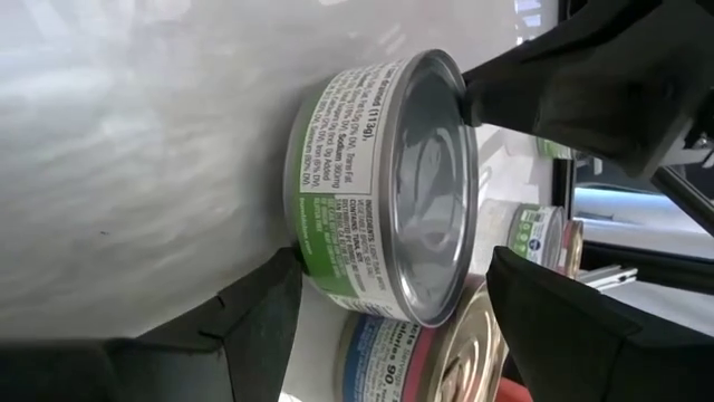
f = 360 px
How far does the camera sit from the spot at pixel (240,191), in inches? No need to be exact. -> About 4 in.
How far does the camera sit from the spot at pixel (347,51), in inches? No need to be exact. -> About 5 in.
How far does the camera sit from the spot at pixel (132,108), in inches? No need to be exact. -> About 3 in.
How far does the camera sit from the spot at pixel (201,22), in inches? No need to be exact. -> About 3 in.
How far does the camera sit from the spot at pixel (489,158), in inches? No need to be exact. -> About 10 in.
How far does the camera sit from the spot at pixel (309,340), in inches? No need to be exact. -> About 5 in.
